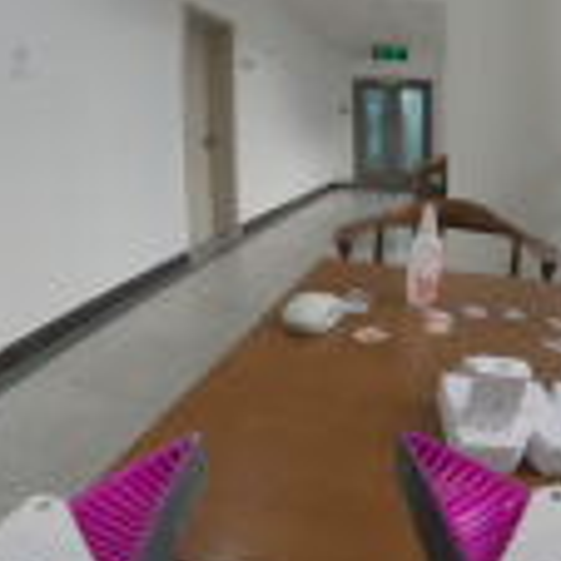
the wooden table @ <330, 439> range from camera: 0.36 metres
relative depth the double door @ <389, 126> wrt the bottle @ <424, 250>: 6.23 metres
3D dist the spot at <459, 57> to the bottle @ <424, 250>: 1.45 metres
depth reading for the spot at <250, 439>: 0.36 metres
